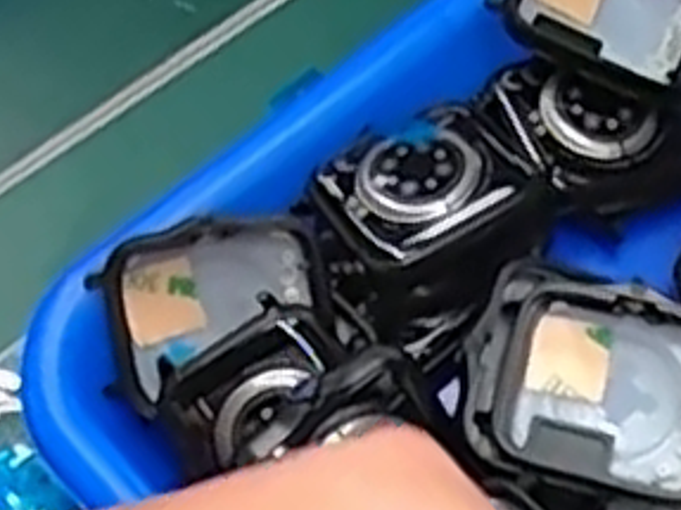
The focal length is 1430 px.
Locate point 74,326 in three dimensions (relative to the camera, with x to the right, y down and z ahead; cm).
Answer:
(-5.1, 1.4, 27.4)

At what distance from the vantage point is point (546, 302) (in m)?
0.274

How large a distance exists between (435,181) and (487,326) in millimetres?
31

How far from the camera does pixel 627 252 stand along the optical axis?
303 mm

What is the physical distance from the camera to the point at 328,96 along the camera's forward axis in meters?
0.296

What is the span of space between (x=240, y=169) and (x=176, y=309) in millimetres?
31

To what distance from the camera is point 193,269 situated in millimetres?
281

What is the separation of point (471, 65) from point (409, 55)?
1.3 centimetres

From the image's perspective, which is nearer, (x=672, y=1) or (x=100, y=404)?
(x=100, y=404)

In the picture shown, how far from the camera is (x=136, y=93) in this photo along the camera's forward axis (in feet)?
1.144

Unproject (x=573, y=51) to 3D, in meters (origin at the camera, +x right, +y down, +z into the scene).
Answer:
(0.049, -0.043, 0.299)

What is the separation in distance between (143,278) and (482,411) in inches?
2.75

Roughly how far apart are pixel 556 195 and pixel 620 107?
0.024 m

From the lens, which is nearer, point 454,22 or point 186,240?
point 186,240

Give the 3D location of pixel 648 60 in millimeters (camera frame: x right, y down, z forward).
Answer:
(65, -41, 301)

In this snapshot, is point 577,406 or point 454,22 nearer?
point 577,406

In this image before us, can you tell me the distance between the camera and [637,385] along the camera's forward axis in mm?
272

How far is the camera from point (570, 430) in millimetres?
271

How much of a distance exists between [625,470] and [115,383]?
0.324 ft

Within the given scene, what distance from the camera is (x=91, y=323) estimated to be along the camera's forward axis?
0.905 feet

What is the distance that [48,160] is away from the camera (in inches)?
13.47
